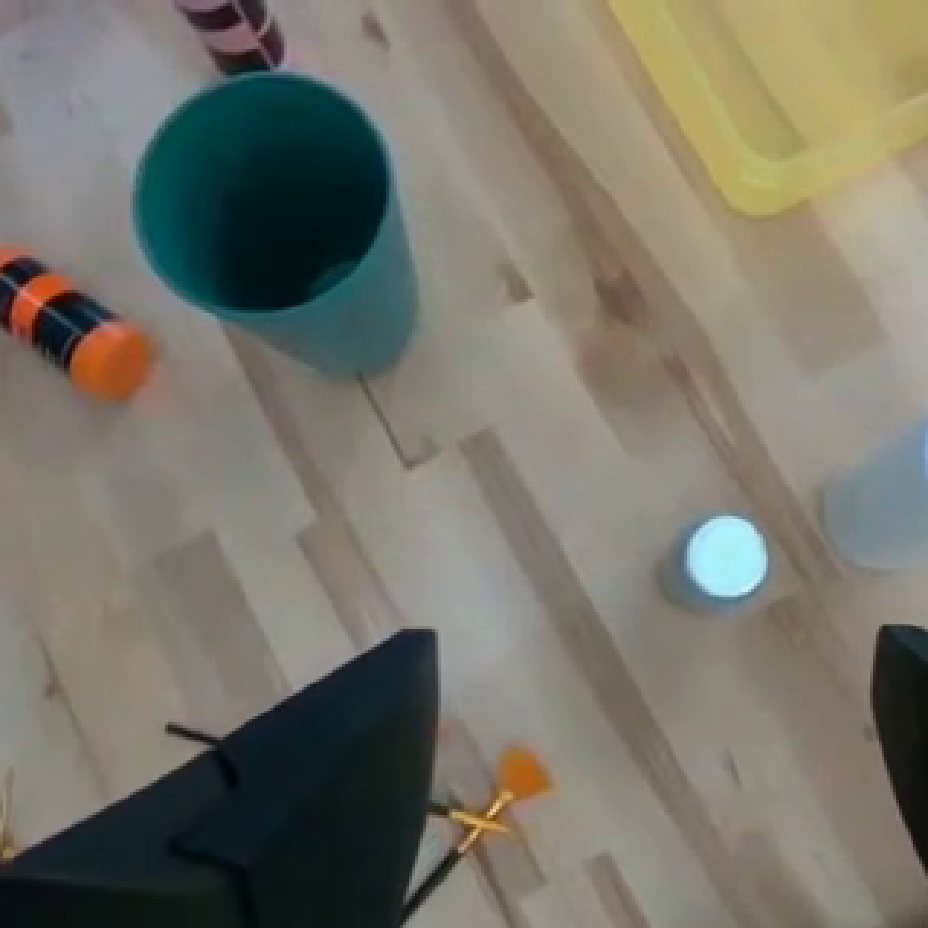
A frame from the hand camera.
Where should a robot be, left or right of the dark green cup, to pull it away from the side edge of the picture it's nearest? right
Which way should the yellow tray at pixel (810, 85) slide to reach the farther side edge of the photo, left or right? left
